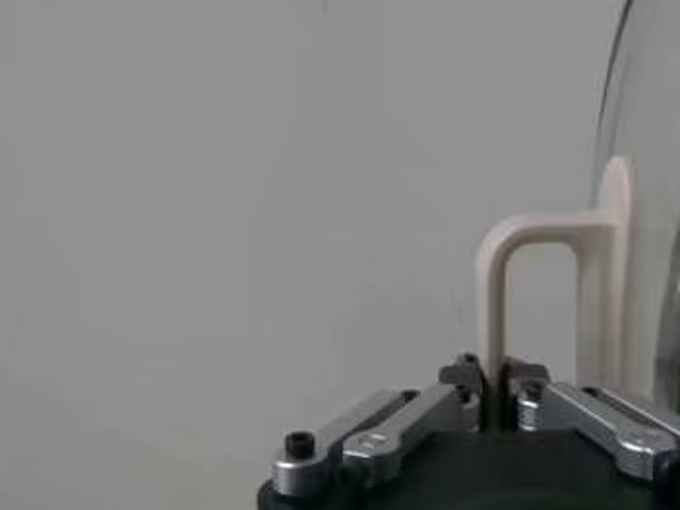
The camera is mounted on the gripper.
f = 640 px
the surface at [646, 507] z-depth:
134mm
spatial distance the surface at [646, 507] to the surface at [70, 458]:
537mm
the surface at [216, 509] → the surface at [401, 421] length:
437mm
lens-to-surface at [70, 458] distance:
577mm
